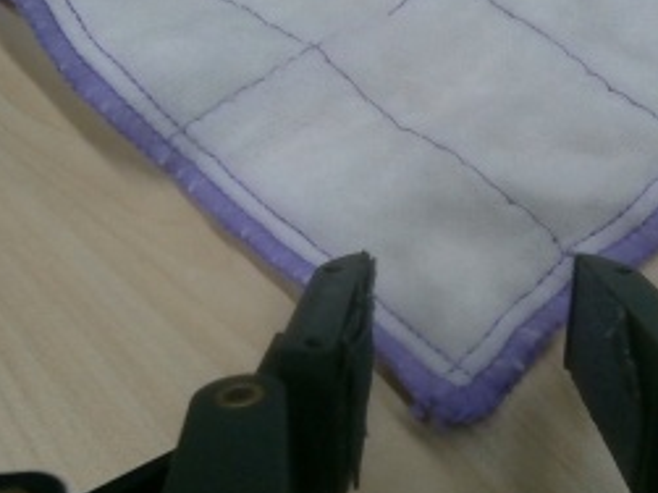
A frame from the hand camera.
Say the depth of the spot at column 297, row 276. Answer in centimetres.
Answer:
Roughly 12.4 cm.
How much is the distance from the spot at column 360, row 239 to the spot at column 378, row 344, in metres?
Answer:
Roughly 0.024 m.
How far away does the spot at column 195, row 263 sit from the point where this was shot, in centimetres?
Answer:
Roughly 13.1 cm.
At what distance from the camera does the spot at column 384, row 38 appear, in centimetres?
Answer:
Roughly 14.7 cm.
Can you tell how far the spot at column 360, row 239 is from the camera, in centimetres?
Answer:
Roughly 12.6 cm.
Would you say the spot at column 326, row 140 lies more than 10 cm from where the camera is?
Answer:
Yes.
